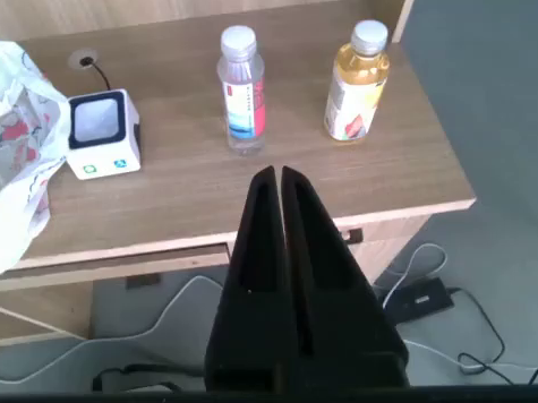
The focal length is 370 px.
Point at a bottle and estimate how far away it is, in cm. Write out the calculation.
Pixel: (240, 67)
Opposite edges: (224, 91), (263, 89)
Apparent size = √((263 - 224)² + (91 - 89)²) = 39 px
Actual size ≈ 4.8 cm
Depth = focal length · actual size / apparent size = 370 · 4.8 / 39 = 45.5 cm
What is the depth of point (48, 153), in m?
0.455
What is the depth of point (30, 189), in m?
0.452
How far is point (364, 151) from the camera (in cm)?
56.1
